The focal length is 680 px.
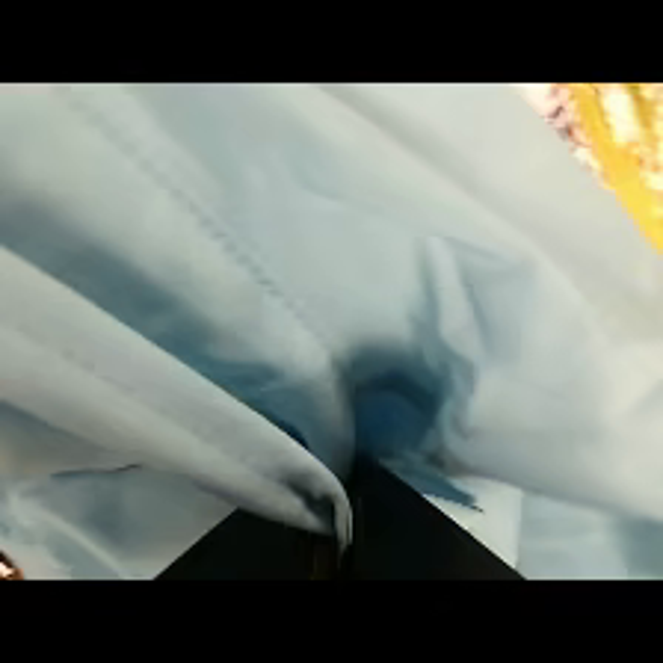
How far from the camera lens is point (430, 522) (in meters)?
0.125

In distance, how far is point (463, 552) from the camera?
11.3cm

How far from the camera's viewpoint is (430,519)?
4.99 inches

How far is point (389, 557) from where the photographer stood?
0.381 ft

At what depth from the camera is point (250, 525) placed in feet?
0.403

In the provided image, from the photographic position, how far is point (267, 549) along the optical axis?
4.49 inches
